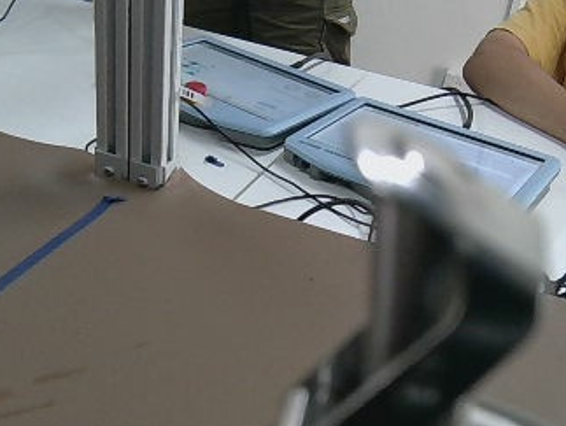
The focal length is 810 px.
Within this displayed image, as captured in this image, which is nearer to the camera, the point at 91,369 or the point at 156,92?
the point at 91,369

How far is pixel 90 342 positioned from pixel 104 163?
217 millimetres

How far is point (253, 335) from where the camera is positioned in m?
0.542

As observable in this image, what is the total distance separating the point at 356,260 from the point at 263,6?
1135mm

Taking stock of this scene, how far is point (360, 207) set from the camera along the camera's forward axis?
0.907m

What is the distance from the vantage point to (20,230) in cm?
62.4

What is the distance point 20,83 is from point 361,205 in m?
0.530

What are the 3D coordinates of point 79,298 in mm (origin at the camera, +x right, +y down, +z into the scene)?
(-139, 59, 557)

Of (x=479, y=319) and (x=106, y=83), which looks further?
(x=106, y=83)

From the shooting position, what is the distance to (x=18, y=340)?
0.513 meters

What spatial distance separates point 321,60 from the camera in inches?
53.17

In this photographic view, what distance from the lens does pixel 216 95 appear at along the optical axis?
1.093 metres

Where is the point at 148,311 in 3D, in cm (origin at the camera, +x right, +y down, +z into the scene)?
(-9.2, 6.7, 55.3)

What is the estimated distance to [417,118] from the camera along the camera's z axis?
43.23 inches

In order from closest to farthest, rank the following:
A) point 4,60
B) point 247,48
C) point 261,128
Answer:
point 261,128
point 4,60
point 247,48

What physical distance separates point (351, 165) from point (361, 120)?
127 mm

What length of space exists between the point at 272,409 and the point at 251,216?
229mm

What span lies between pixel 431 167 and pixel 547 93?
3.648 ft

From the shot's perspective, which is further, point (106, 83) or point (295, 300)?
point (106, 83)

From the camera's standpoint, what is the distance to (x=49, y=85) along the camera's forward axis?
114.7 centimetres

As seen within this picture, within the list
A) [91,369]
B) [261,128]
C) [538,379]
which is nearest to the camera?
[91,369]

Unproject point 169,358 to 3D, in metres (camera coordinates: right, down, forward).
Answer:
(-0.072, 0.092, 0.512)

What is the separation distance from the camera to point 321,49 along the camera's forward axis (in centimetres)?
170.9
